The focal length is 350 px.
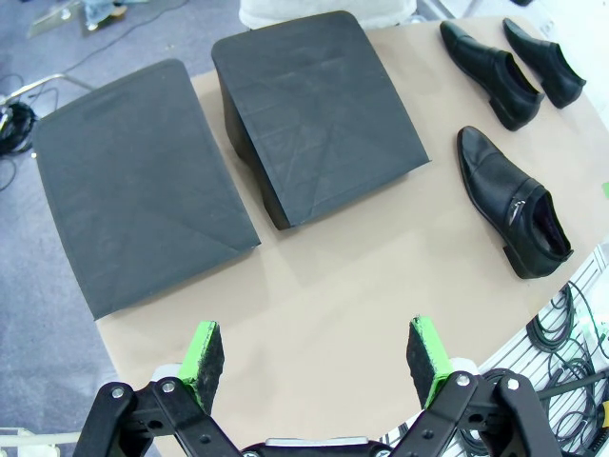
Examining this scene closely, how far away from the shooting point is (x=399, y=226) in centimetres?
47.4

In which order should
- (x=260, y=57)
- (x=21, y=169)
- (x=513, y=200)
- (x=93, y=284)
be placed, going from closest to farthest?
(x=93, y=284) < (x=260, y=57) < (x=513, y=200) < (x=21, y=169)

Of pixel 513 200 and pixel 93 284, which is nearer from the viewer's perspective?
pixel 93 284

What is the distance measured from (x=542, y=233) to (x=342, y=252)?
0.325m

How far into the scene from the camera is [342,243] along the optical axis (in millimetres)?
456

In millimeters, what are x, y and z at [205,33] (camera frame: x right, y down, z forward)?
(-528, -1046, 1578)

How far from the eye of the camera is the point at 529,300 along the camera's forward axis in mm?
473

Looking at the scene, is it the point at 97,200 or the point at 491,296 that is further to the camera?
the point at 491,296

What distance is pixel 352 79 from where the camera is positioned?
419 millimetres

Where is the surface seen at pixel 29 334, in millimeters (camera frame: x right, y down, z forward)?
(-1189, 452, 1093)

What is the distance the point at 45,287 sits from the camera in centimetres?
116.4

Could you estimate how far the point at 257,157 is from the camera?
39.1 centimetres

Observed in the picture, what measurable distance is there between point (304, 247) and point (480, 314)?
28.0 cm

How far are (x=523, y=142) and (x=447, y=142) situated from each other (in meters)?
0.194

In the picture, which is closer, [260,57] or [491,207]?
[260,57]

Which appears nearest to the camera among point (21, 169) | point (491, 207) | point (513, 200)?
point (513, 200)

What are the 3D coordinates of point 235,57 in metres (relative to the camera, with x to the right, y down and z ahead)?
(-0.084, -0.211, 0.381)

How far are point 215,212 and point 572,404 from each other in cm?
90.0

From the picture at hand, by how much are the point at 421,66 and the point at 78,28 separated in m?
2.078

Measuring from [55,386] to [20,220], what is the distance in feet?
2.535

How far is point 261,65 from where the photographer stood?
15.33 inches

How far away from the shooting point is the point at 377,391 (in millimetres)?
408

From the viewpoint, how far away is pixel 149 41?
1528 millimetres
